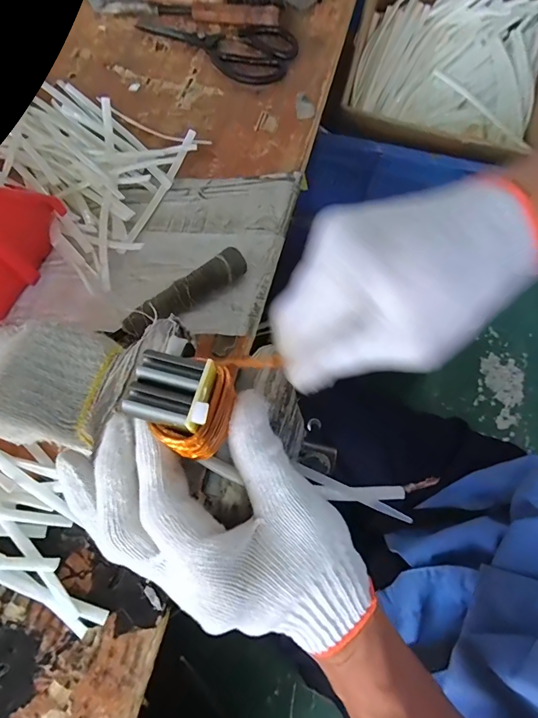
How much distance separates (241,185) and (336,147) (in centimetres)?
26.6

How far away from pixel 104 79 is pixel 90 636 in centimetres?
64.3

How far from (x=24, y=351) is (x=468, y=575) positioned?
41.4 centimetres

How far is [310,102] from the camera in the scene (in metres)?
0.529

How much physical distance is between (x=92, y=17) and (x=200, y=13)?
167 mm

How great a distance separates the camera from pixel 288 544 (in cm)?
19.6

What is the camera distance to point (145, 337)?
25.3 centimetres

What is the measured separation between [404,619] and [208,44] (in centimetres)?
74.2

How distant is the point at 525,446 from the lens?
1.166 meters

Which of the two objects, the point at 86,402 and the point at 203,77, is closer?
the point at 86,402

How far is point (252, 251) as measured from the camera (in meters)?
0.425

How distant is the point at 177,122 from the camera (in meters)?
0.509

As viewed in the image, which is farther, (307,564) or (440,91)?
(440,91)

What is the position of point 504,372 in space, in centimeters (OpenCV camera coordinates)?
(72.8, 4.1, 124.6)

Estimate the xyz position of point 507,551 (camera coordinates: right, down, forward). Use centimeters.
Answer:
(18.5, 14.8, 31.2)

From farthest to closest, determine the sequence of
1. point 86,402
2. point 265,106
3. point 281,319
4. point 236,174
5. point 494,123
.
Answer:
1. point 494,123
2. point 265,106
3. point 236,174
4. point 86,402
5. point 281,319

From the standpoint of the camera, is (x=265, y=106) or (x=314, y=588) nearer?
(x=314, y=588)

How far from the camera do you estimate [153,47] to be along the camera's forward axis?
0.578 m

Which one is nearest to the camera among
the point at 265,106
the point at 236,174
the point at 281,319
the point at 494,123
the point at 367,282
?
the point at 367,282

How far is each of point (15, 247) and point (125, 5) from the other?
0.488 m

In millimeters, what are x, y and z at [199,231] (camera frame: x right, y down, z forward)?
(-75, -138, 438)

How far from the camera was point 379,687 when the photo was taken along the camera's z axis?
212 millimetres

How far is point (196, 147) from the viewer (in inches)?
18.16
